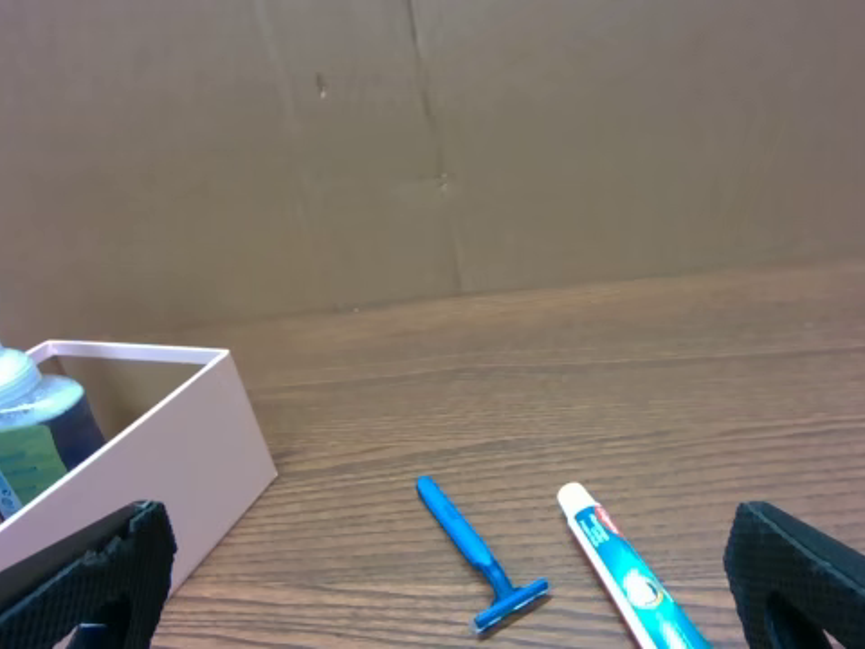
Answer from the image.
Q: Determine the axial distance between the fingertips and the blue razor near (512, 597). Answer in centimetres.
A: That'd be 13.0 centimetres.
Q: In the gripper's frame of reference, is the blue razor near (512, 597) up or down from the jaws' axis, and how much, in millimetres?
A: For the arm to point straight at the blue razor near (512, 597), its up/down shift in the gripper frame is 168 millimetres down.
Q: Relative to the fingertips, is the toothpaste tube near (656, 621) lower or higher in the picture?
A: The toothpaste tube near (656, 621) is lower in the picture.
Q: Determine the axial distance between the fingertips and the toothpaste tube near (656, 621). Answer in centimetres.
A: That'd be 10.3 centimetres.
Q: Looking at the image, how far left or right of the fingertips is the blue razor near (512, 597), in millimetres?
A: My estimate is 34 millimetres to the right.
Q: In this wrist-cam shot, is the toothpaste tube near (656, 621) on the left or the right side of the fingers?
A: I'd say right.
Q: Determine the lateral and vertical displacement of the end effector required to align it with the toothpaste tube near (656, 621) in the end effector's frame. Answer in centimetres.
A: Move 9.2 centimetres to the right and 15.0 centimetres down.
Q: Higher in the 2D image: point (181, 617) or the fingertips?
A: In the 2D image, the fingertips appear higher than point (181, 617).
